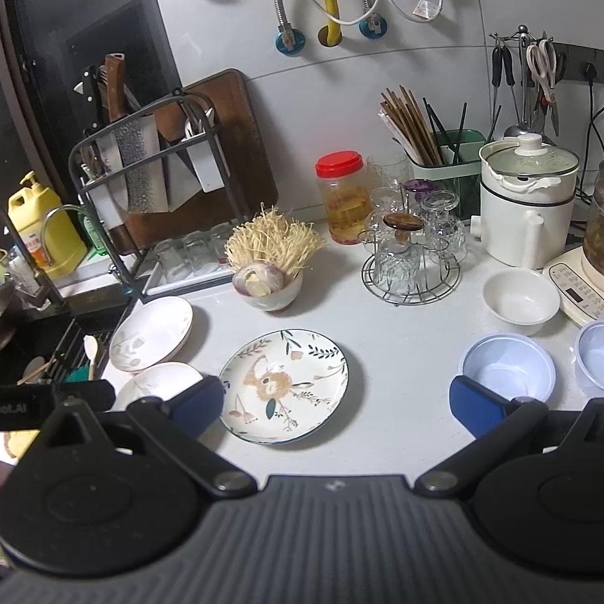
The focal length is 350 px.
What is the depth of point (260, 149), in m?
0.633
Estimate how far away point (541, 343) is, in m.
0.434
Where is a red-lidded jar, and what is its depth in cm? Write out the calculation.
Pixel: (340, 173)
Edge pixels: (337, 151), (354, 244)
Apparent size = √((354 - 337)² + (244 - 151)²) = 95 px
Actual size ≈ 18.8 cm
Distance from the camera = focal length × actual size / apparent size = 350 × 18.8 / 95 = 69.3 cm
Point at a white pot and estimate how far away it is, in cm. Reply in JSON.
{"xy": [533, 243], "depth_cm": 45.5}
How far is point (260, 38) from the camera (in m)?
0.528
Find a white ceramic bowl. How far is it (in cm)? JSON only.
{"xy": [520, 299], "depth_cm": 49.7}
